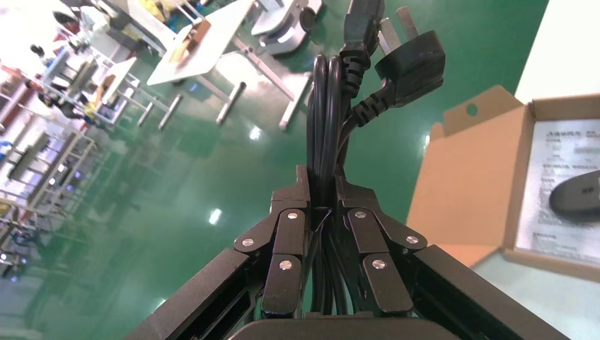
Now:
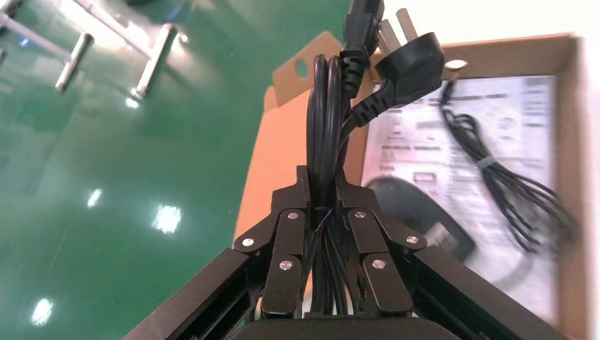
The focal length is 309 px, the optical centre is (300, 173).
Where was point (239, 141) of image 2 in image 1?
[365, 170]
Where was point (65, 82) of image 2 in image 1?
[223, 118]
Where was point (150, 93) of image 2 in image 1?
[289, 128]
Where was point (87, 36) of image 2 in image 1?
[242, 83]
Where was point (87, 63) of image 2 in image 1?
[240, 103]
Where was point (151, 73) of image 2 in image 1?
[291, 112]
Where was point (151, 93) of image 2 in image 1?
[290, 128]
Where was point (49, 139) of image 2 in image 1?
[208, 161]
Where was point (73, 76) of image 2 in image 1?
[229, 113]
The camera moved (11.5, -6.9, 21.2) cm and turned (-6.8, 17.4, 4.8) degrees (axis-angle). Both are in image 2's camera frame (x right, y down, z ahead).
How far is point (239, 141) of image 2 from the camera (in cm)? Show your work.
Same point in image 1: (365, 170)
Lens distortion: small
Without the rotation = (365, 170) rotated by (6.8, -17.4, -4.8) degrees = (268, 132)
Disparity in x = 268 - 239 = 29 px
Pixels from centre = 268 - 300 = -32 px
Depth = (focal length * move right - pixels from centre * move ahead) / disparity = (309 * 11.5 - (-32) * 21.2) / 29 = (3553.5 - (-678.4)) / 29 = 4231.9 / 29 = 145.9 cm
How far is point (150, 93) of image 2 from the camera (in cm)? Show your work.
Same point in image 1: (289, 128)
Lens distortion: small
Without the rotation = (289, 128) rotated by (6.8, -17.4, -4.8) degrees = (184, 91)
Disparity in x = 184 - 150 = 34 px
Pixels from centre = 184 - 300 = -116 px
Depth = (focal length * move right - pixels from centre * move ahead) / disparity = (309 * 11.5 - (-116) * 21.2) / 34 = (3553.5 - (-2459.2)) / 34 = 6012.7 / 34 = 176.8 cm
